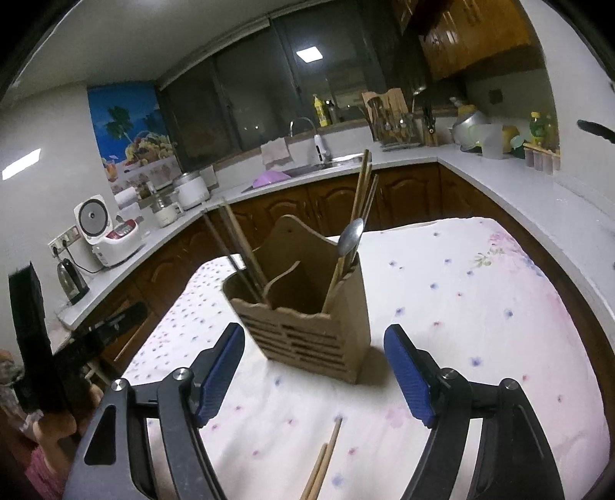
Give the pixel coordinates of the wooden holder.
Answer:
(308, 308)

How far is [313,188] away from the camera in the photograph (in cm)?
121.9

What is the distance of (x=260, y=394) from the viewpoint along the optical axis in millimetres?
268

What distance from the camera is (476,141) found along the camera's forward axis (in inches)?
31.43

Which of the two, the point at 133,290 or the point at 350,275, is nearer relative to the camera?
the point at 350,275

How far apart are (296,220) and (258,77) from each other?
6.572 feet

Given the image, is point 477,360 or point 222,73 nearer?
point 477,360

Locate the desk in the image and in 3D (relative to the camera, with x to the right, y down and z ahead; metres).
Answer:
(481, 327), at (0.223, 0.083, 0.246)

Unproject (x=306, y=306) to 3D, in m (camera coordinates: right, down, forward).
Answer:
(-0.006, 0.048, 0.271)

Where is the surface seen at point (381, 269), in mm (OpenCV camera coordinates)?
(126, 9, 422)

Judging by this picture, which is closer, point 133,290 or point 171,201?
point 133,290

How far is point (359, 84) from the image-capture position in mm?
1364

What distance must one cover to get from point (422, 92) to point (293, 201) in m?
1.29

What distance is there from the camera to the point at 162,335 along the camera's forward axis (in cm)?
42.7

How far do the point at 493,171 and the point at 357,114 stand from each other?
4.017 ft

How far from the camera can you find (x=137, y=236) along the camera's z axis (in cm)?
102.0

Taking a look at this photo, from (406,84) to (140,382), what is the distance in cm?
206.9

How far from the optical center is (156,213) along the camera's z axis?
132.3 cm

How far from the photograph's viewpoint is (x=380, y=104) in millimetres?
1173
